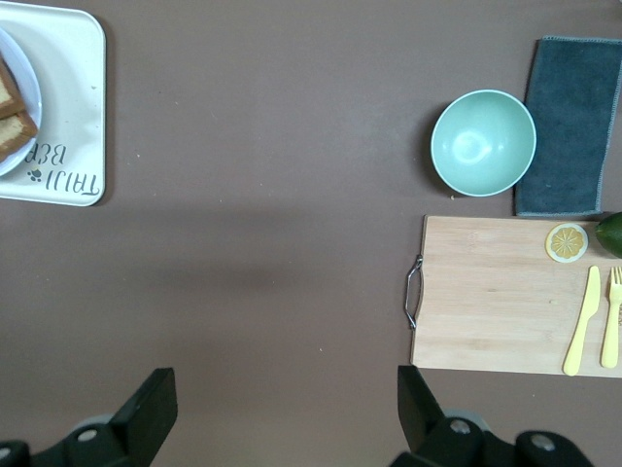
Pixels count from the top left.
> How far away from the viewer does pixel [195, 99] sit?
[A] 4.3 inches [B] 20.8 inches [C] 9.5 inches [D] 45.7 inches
B
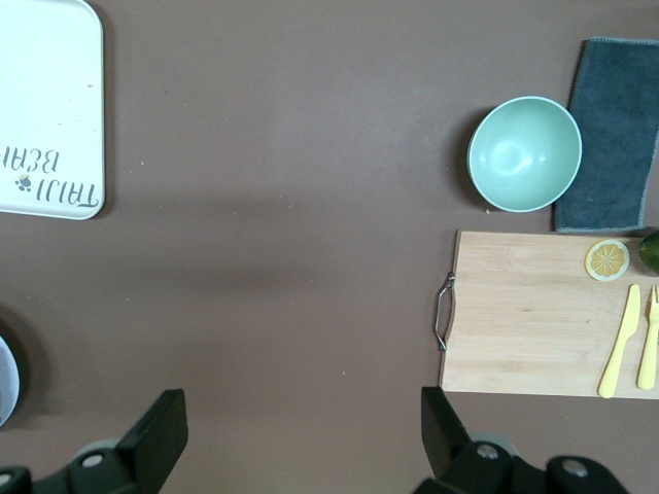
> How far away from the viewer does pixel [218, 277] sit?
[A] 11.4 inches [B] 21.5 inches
B
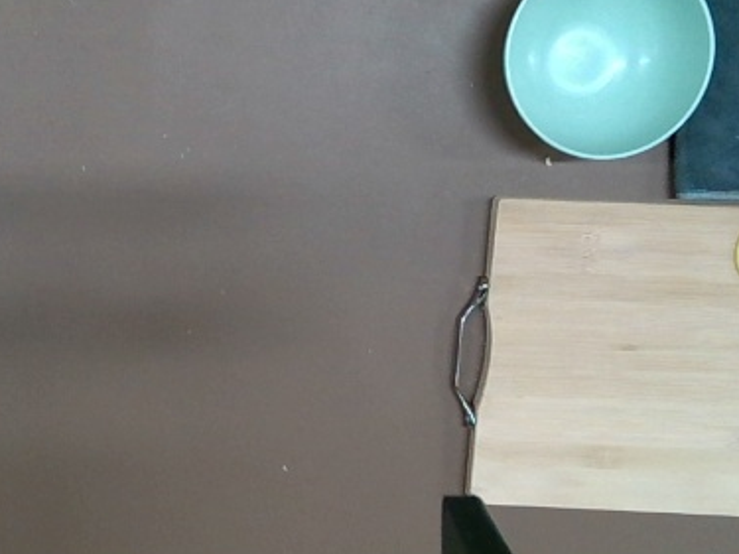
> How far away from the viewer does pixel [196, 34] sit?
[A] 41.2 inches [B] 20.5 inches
B
